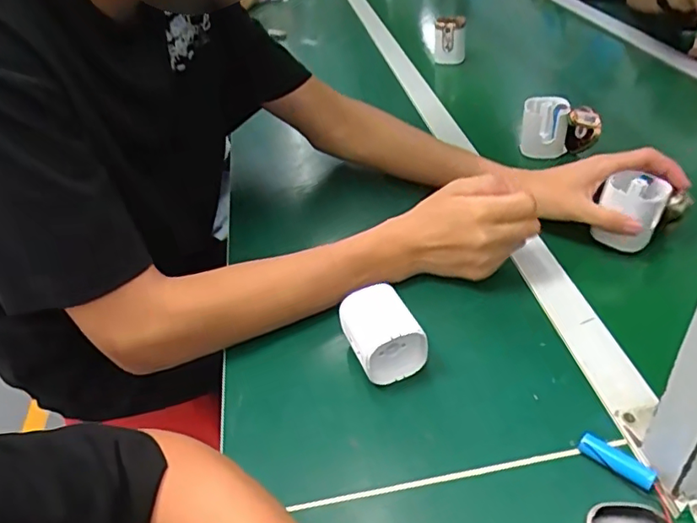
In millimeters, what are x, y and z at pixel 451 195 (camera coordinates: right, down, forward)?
(97, -62, 522)

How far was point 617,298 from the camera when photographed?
58.1cm

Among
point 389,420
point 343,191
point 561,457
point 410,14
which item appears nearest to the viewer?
point 561,457

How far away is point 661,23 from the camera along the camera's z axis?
1.141 meters

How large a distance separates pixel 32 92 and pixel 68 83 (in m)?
0.057

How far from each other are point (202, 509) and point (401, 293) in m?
0.279

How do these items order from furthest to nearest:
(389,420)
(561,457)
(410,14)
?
(410,14)
(389,420)
(561,457)

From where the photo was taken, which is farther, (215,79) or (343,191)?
(343,191)

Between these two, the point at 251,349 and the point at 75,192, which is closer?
the point at 75,192

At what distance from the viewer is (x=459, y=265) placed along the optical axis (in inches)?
20.85

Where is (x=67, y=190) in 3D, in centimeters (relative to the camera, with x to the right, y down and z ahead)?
(-23.1, -5.9, 45.7)

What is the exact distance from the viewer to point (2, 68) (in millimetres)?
406

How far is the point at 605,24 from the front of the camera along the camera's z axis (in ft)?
3.981

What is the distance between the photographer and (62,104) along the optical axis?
43.9 centimetres

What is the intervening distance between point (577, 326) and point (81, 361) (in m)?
0.569

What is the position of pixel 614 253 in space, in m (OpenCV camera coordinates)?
(0.282, -0.008, 0.588)

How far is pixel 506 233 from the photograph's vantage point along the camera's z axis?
1.660 ft

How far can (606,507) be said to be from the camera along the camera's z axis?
35.5 cm

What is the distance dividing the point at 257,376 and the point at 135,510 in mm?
170

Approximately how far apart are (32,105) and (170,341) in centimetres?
21.7

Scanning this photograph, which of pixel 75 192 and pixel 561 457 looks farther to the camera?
pixel 75 192

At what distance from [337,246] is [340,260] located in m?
0.013

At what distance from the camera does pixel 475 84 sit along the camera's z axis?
1130 millimetres
